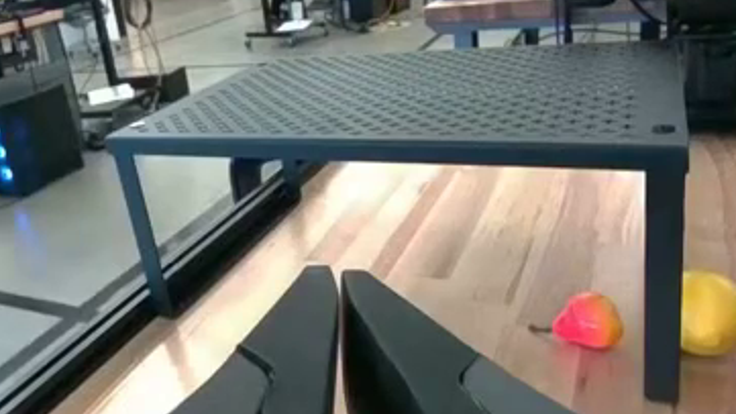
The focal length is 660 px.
hand move to the yellowish fruit at (716, 311):
Right: 219 millimetres, down: 119 millimetres and forward: 207 millimetres.
